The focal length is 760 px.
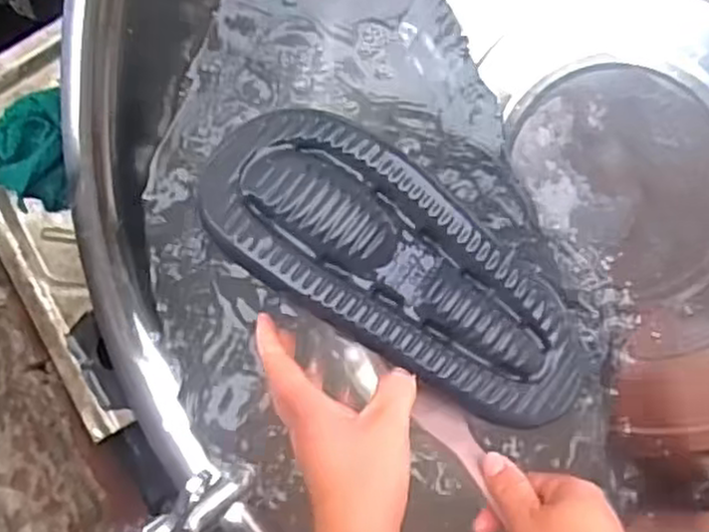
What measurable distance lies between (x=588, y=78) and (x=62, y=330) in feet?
1.279

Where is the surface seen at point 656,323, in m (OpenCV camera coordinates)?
(0.187, 0.035, 0.463)

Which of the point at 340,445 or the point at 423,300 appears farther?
the point at 423,300

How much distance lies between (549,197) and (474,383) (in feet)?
0.421

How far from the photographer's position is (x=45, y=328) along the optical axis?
0.547 metres

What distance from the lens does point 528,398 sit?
0.465 metres

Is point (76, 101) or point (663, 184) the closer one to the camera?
point (663, 184)

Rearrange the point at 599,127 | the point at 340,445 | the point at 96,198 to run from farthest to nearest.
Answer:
the point at 96,198
the point at 599,127
the point at 340,445

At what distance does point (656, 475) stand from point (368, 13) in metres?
0.384

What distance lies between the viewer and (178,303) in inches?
21.09

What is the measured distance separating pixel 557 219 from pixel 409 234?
97mm

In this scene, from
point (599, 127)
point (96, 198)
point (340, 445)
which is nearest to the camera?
point (340, 445)

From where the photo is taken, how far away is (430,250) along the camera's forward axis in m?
0.475

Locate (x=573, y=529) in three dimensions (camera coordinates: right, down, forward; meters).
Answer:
(0.111, 0.133, 0.381)

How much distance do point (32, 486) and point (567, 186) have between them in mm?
383

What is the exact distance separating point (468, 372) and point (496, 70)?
0.194 meters

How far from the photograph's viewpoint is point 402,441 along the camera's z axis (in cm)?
41.5

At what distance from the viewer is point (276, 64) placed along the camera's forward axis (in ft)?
1.687

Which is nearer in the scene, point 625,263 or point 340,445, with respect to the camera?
point 340,445

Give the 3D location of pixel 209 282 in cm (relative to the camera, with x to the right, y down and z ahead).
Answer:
(-10.0, 1.1, 53.3)

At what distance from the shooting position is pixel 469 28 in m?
0.492

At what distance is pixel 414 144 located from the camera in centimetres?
49.5

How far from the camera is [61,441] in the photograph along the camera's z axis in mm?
536
